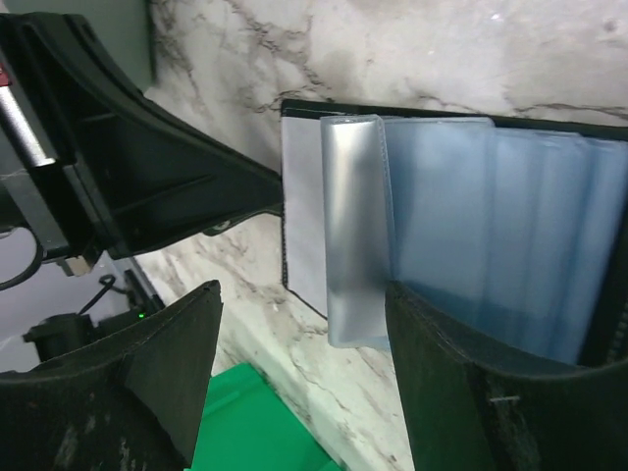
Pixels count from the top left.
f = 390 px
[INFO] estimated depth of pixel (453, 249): 12.4 centimeters
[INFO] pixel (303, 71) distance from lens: 17.7 centimeters
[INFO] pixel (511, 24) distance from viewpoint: 10.7 centimeters
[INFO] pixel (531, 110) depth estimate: 10.9 centimeters
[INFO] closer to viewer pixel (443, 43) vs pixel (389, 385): pixel (443, 43)
